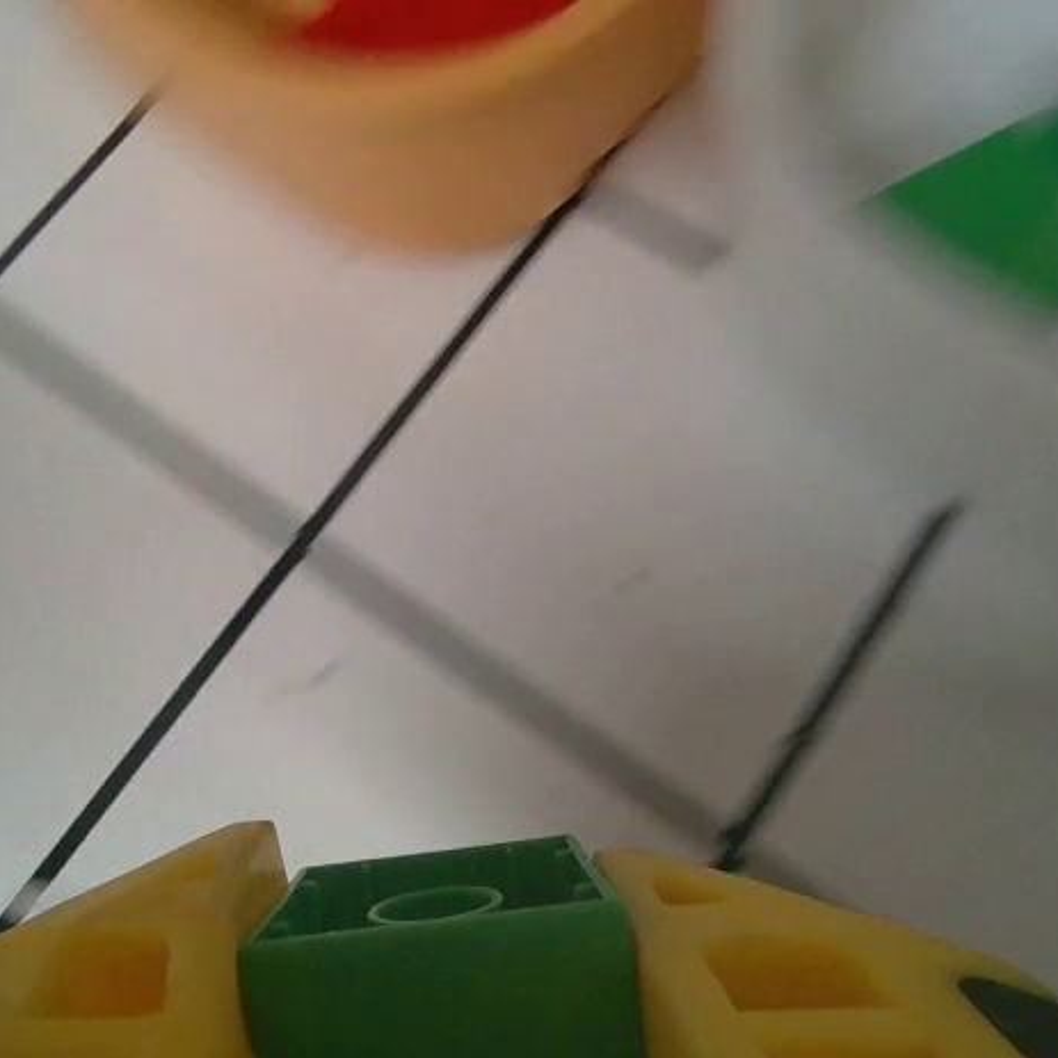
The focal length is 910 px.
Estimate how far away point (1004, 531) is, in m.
0.172
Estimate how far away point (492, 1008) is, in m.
0.064
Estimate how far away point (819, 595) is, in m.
0.172
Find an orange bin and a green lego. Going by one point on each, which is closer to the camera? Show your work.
Orange bin: pixel (435, 138), depth ≈ 14.5 cm
Green lego: pixel (444, 1020), depth ≈ 6.4 cm
Depths: 6.4 < 14.5
Closer: green lego
